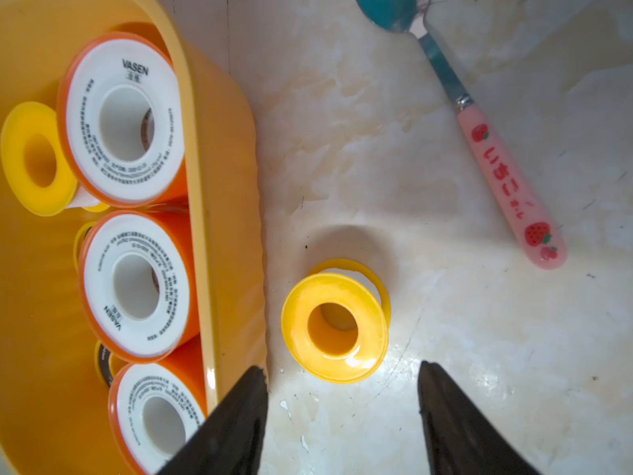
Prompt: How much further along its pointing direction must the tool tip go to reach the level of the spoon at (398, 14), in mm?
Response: Roughly 104 millimeters.

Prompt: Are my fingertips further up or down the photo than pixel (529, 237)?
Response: Down.

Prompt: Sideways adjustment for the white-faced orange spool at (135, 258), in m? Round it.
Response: Left by 0.11 meters.

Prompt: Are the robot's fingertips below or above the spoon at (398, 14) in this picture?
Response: Below.

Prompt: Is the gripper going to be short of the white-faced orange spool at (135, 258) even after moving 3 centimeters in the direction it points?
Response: Yep.

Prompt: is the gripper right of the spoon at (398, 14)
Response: Nope.

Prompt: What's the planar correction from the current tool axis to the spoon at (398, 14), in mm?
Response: Right by 26 millimeters and up by 118 millimeters.

